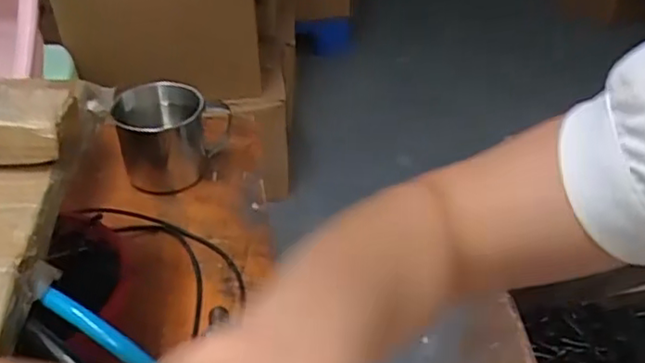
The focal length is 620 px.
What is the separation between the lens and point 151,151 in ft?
1.72

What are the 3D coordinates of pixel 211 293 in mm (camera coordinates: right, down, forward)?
(-79, 79, 437)

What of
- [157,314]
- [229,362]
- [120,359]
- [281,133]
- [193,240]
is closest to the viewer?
[229,362]

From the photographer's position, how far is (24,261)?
0.25 meters

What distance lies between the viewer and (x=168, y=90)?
530mm

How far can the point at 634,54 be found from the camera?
0.25 meters

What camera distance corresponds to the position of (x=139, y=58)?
4.879ft

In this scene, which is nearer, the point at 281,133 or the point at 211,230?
the point at 211,230

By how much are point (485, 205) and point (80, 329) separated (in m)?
0.19

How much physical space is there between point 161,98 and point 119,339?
0.32m

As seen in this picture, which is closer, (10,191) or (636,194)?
(636,194)

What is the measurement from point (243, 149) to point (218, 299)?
18.4 cm

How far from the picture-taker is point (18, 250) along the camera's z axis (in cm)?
25.4

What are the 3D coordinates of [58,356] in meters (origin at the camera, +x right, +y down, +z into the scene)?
(-0.100, 0.066, 0.233)

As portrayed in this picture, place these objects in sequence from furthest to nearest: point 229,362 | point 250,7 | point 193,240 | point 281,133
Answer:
point 281,133, point 250,7, point 193,240, point 229,362

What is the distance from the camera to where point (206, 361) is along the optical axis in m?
0.16

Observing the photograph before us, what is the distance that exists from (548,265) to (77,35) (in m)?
1.38

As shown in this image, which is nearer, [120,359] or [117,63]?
[120,359]

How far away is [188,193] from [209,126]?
92 millimetres

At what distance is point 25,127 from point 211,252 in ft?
0.67

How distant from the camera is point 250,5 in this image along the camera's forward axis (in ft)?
4.61

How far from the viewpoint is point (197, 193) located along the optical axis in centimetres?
51.8

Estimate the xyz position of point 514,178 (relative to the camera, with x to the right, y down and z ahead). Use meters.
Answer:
(0.094, -0.002, 0.301)
